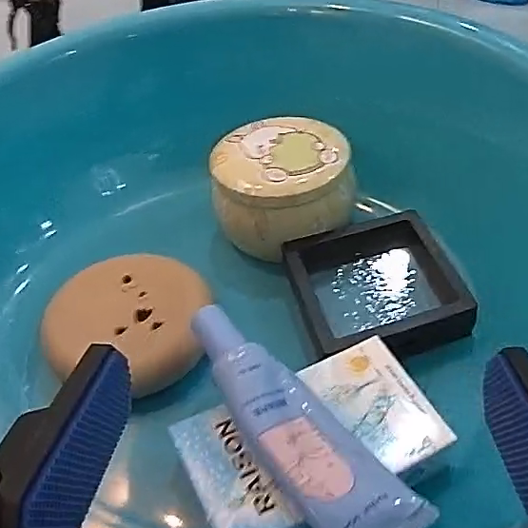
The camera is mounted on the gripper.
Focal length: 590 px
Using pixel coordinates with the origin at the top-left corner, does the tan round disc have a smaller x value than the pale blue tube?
yes
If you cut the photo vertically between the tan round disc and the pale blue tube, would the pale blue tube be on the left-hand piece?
no
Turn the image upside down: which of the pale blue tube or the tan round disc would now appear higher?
the pale blue tube
